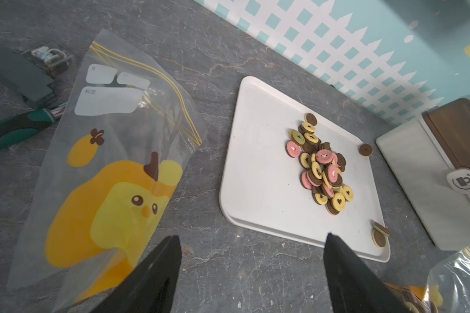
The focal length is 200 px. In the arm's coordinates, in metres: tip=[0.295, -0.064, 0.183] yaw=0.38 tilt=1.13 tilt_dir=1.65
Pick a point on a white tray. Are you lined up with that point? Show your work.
White tray: at (266, 202)
Where the gripper would land if it went straight down: (167, 262)
Offset right in the picture ≈ 0.133 m
Offset up in the picture ≈ 0.077 m
Picture right, in the arm's axes = (cos(yaw), sin(yaw)) = (cos(0.38), sin(0.38)) = (0.929, 0.371)
Picture up, in the arm's axes = (-sin(yaw), cos(yaw)) = (-0.371, 0.929)
Move = offset right · picture right + offset up · picture up = 0.133 · (0.929, 0.371) + 0.077 · (-0.371, 0.929) = (0.095, 0.121) m
Target = tip + move = (0.295, -0.064) + (0.095, 0.121) = (0.390, 0.057) m
Distance to move = √(0.095² + 0.121²) = 0.154 m
Lined up (within 0.02 m)? 0.154 ≥ 0.02, so no
